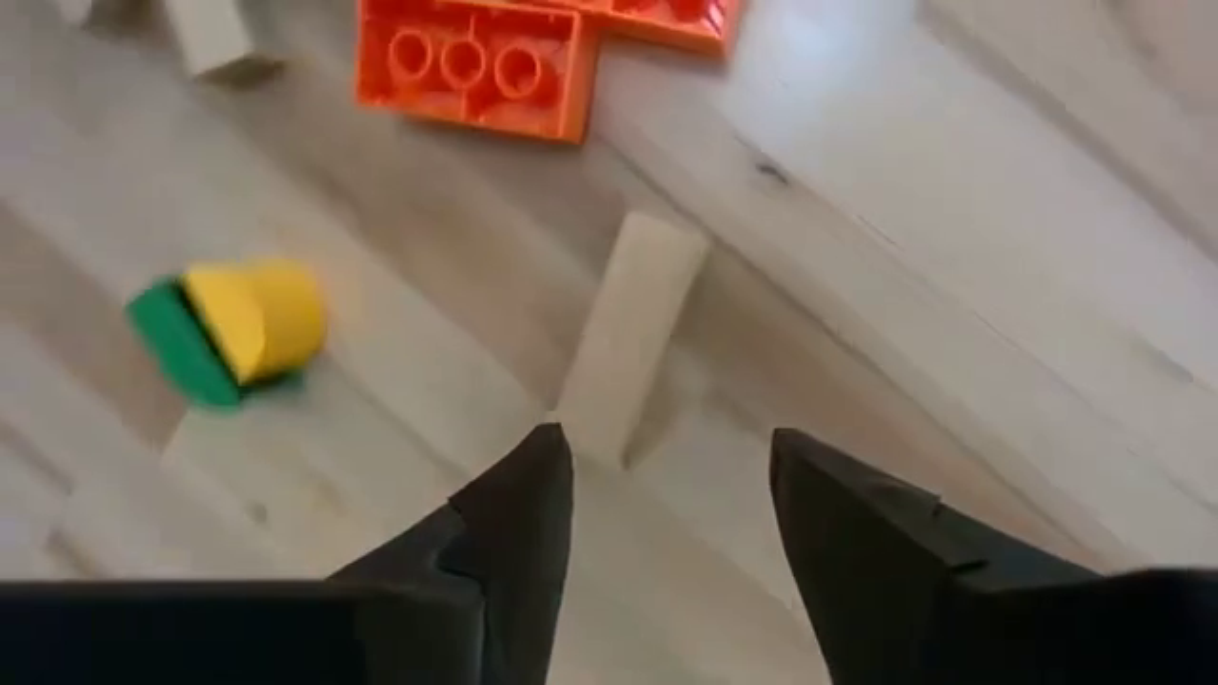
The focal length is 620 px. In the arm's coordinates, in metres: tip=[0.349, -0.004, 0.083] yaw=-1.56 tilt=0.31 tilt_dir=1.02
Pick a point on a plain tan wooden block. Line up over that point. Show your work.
Plain tan wooden block: pixel (657, 257)
Spot straight below the gripper: (729, 353)
Gap right in the picture: about -0.021 m
Gap up in the picture: about 0.030 m
Picture right, in the arm's axes = (cos(yaw), sin(yaw)) = (cos(-1.56), sin(-1.56)) = (0.011, -1.000)
Picture up, in the arm's axes = (-sin(yaw), cos(yaw)) = (1.000, 0.011)
Move = gap right * picture right + gap up * picture up = -0.021 * (0.011, -1.000) + 0.030 * (1.000, 0.011) = (0.030, 0.021) m
New position = tip + move = (0.349, -0.004) + (0.030, 0.021) = (0.379, 0.017) m
Length of the move = sqrt(0.030^2 + 0.021^2) = 0.037 m
Lined up already (within 0.02 m)? 0.037 >= 0.02, so no
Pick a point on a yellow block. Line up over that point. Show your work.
Yellow block: pixel (255, 297)
Spot straight below the gripper: (729, 353)
Gap right in the picture: about -0.146 m
Gap up in the picture: about 0.017 m
Picture right, in the arm's axes = (cos(yaw), sin(yaw)) = (cos(-1.56), sin(-1.56)) = (0.011, -1.000)
Picture up, in the arm's axes = (-sin(yaw), cos(yaw)) = (1.000, 0.011)
Move = gap right * picture right + gap up * picture up = -0.146 * (0.011, -1.000) + 0.017 * (1.000, 0.011) = (0.015, 0.146) m
New position = tip + move = (0.349, -0.004) + (0.015, 0.146) = (0.364, 0.142) m
Length of the move = sqrt(0.015^2 + 0.146^2) = 0.147 m
Lined up already (within 0.02 m)? 0.147 >= 0.02, so no
